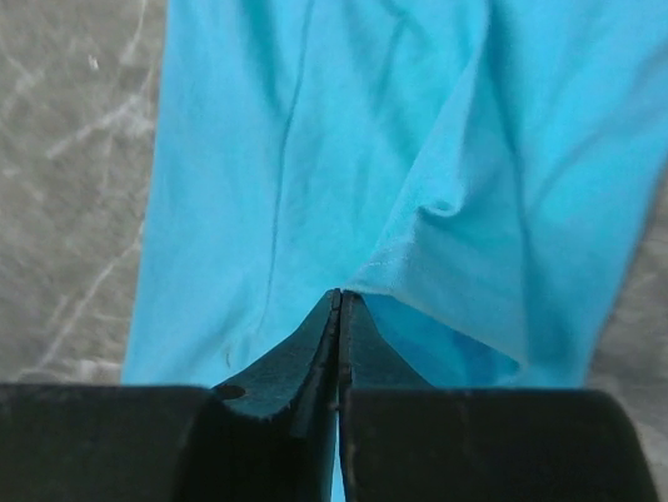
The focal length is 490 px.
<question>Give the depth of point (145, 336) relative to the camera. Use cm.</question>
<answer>27.1 centimetres.</answer>
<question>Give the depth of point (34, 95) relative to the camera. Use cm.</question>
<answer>29.5 centimetres.</answer>
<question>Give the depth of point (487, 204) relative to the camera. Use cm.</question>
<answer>17.1 centimetres.</answer>
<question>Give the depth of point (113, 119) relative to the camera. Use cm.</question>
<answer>26.8 centimetres.</answer>
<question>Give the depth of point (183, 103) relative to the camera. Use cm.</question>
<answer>23.5 centimetres.</answer>
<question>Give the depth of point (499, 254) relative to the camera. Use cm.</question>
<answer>17.2 centimetres.</answer>
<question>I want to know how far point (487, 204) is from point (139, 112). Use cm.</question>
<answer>18.7 centimetres.</answer>
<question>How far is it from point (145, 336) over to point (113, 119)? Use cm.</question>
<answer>11.8 centimetres.</answer>
